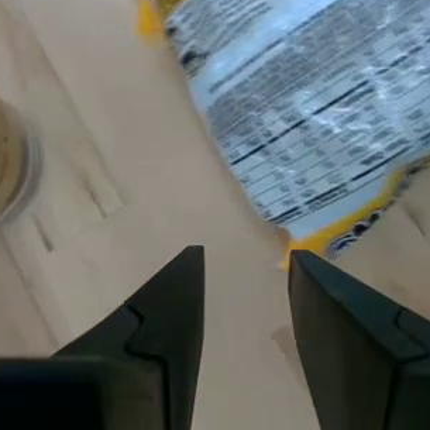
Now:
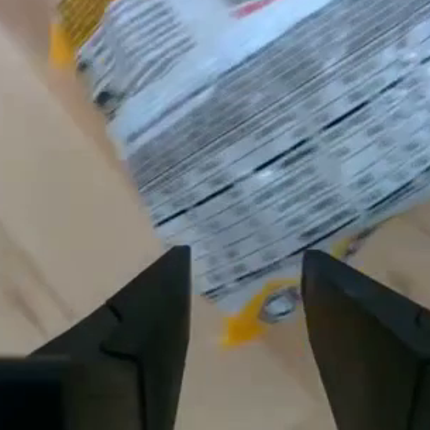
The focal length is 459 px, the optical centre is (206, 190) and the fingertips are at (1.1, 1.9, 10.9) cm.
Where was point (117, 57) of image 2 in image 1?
[202, 21]
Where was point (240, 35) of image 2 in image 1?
out of view
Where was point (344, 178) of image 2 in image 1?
[398, 113]
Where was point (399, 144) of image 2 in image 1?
out of view
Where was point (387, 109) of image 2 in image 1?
out of view
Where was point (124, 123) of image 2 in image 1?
[206, 76]
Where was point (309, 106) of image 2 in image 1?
[369, 53]
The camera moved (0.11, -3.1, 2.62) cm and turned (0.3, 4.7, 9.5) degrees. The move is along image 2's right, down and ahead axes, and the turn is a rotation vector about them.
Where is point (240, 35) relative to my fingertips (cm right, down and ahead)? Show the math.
Same point in image 1: out of view, so can't triangulate
Depth ≈ 11.0 cm
Right of the camera = (x − centre x) × depth / focal length = (240 − 206) × 11.0 / 459 = 0.8 cm
Down from the camera = (y − centre y) × depth / focal length = (35 − 190) × 11.0 / 459 = -3.7 cm
From the fingertips = (right, down, depth) − fingertips = (0.8, -3.7, 11.0) − (1.1, 1.9, 10.9) = (-0.3, -5.6, 0.1) cm
If I closed now, would that point be between the fingertips? no
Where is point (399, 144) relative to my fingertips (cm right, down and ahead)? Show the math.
Same point in image 1: out of view, so can't triangulate
Depth ≈ 10.4 cm
Right of the camera = (x − centre x) × depth / focal length = (399 − 206) × 10.4 / 459 = 4.4 cm
Down from the camera = (y − centre y) × depth / focal length = (144 − 190) × 10.4 / 459 = -1.0 cm
From the fingertips = (right, down, depth) − fingertips = (4.4, -1.0, 10.4) − (1.1, 1.9, 10.9) = (3.3, -2.9, -0.5) cm
If I closed now, would that point be between the fingertips? no
